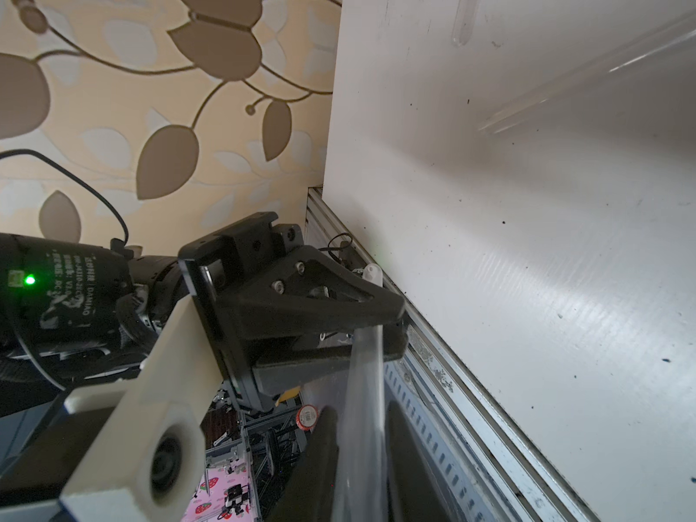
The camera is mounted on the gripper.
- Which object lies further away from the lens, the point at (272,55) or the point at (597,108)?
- The point at (272,55) is farther.
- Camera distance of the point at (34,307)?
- Maybe 162 millimeters.
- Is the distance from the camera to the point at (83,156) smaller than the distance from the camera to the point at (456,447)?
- nope
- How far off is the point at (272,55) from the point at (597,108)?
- roughly 514 millimeters
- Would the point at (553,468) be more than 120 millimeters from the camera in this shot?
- yep
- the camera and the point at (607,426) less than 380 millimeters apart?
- yep
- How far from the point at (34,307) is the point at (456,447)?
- 354 millimeters or so.
